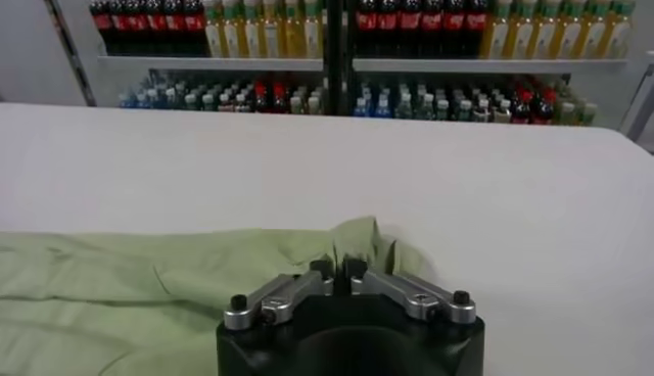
1. Guess how far the point at (x=81, y=134) is from the lens.
a: 52.2 centimetres b: 74.8 centimetres
a
2. How far is the point at (x=578, y=315) from where the picture was taken?
a: 25.2 centimetres b: 7.6 centimetres c: 4.2 centimetres d: 13.8 centimetres
a
3. what is distance of the point at (x=587, y=69) to the camera
a: 67.6 centimetres b: 109.7 centimetres c: 178.1 centimetres
b
